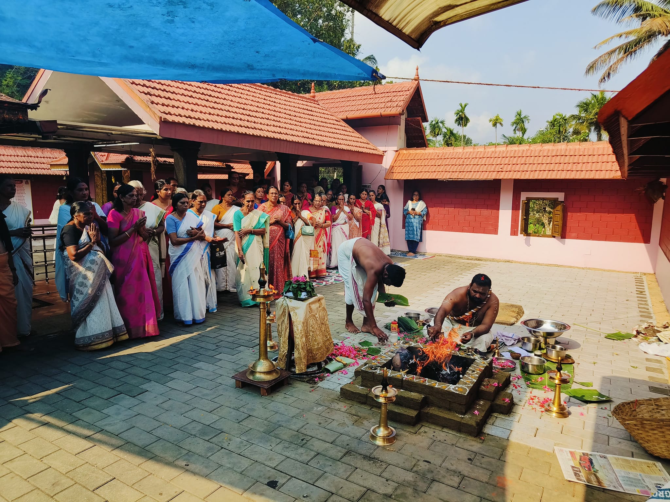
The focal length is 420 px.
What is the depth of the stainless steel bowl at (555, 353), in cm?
537.1
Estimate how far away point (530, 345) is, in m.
5.785
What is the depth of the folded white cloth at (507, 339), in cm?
611.3
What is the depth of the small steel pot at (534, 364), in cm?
506.2
